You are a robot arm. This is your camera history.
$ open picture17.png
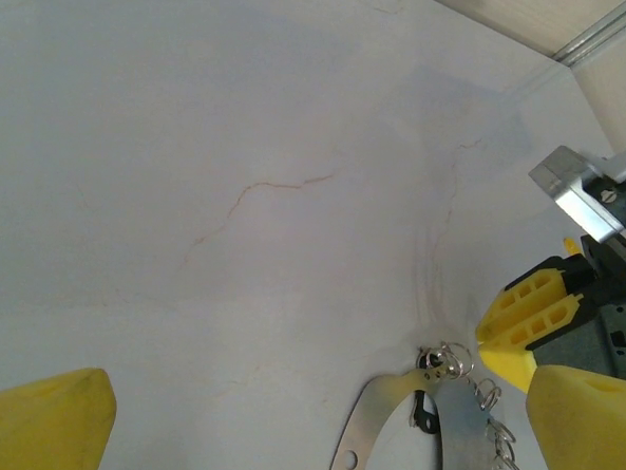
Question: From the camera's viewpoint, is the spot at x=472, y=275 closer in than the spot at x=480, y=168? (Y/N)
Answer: Y.

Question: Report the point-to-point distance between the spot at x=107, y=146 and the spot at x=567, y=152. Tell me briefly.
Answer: Just about 235 millimetres.

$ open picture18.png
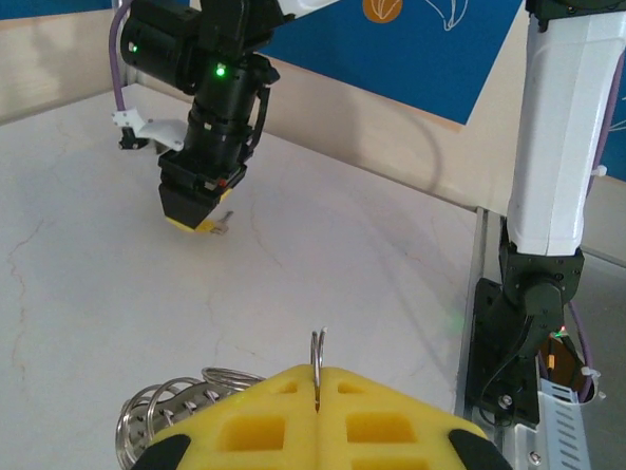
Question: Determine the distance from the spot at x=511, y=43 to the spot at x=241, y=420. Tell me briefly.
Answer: About 670 millimetres.

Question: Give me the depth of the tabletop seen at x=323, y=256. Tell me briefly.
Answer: The tabletop seen at x=323, y=256 sits about 532 millimetres away.

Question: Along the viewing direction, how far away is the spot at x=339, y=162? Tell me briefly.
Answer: The depth is 748 millimetres.

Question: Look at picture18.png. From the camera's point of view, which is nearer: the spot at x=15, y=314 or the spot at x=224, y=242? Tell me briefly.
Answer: The spot at x=15, y=314.

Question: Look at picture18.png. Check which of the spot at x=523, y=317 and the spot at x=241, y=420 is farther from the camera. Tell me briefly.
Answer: The spot at x=523, y=317, it's more distant.

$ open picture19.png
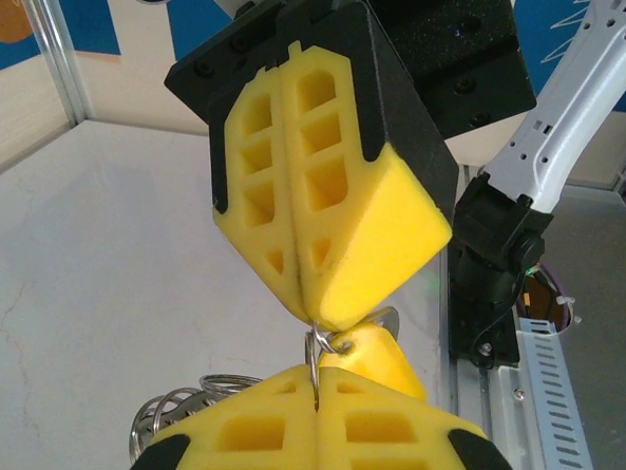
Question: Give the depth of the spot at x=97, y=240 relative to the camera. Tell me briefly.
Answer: Looks like 559 millimetres.

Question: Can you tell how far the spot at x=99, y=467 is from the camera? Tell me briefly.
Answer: Close to 342 millimetres.

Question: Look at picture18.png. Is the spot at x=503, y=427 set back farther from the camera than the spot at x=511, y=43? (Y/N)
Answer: N.

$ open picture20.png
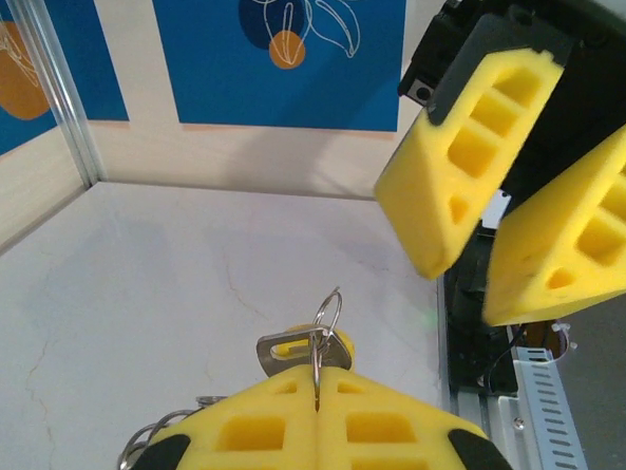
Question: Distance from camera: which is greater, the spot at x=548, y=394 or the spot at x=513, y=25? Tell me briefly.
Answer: My answer is the spot at x=548, y=394.

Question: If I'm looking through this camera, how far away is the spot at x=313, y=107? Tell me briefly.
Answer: Close to 730 millimetres.

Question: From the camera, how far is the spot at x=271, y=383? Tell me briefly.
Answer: Approximately 82 millimetres.

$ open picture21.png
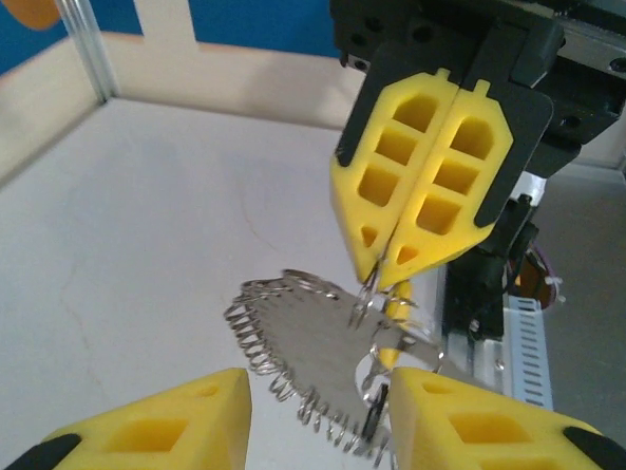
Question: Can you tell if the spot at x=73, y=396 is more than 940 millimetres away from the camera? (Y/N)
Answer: N.

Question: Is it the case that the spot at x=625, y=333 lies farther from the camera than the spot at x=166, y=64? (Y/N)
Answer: N.

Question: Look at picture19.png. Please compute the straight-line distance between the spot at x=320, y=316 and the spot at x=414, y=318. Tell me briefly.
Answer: 406 millimetres

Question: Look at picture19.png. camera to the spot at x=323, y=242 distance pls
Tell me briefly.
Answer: Depth: 88 millimetres.

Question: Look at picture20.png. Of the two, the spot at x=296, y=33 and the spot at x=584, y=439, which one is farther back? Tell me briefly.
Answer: Looks like the spot at x=296, y=33.

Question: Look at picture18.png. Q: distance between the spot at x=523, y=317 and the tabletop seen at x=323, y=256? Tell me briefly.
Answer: I'd say 237 millimetres.

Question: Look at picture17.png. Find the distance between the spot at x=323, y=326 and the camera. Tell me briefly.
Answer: 239 millimetres or so.

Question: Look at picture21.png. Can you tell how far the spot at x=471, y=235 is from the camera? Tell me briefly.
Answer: Close to 118 millimetres.

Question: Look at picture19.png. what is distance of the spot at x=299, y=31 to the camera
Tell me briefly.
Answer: It's roughly 103 millimetres from the lens.

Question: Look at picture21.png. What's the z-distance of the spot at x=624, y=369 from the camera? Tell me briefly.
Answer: Approximately 460 millimetres.

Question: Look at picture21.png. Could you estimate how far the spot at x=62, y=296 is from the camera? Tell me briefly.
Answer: Looks like 535 millimetres.

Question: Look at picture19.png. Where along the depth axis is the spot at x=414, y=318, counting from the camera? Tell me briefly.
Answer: 469 millimetres.

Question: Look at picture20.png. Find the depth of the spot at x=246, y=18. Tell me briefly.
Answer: I'd estimate 671 millimetres.

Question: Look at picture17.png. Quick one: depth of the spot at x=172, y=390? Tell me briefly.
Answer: The camera is 183 millimetres from the spot at x=172, y=390.

